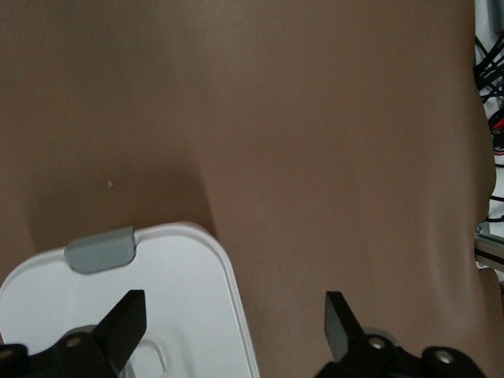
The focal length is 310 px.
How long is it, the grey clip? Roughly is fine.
7 centimetres.

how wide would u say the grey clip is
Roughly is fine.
4 centimetres.

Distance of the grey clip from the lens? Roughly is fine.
29 centimetres.

